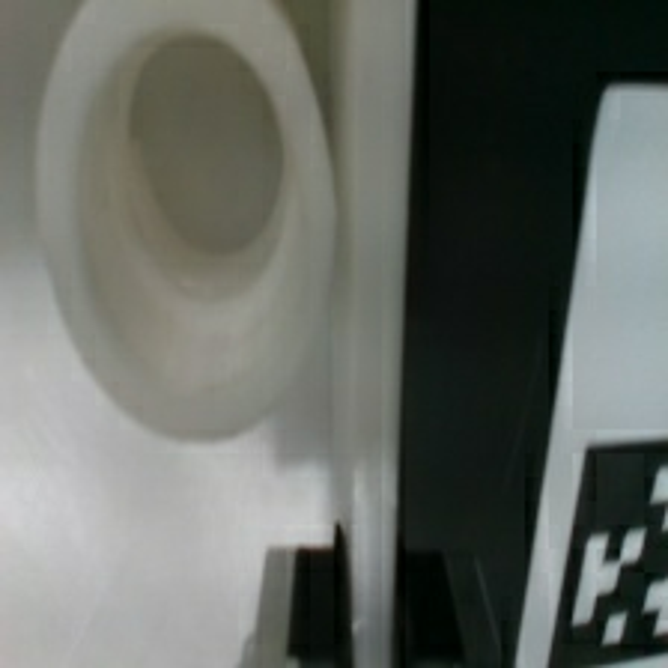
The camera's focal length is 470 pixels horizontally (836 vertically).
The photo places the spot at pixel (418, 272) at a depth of 4.0 inches.
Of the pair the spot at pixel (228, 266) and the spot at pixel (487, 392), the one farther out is the spot at pixel (487, 392).
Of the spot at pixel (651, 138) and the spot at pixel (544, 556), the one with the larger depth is the spot at pixel (544, 556).
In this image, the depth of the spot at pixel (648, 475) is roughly 5.1 inches.
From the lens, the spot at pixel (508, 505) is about 4.8 inches away.
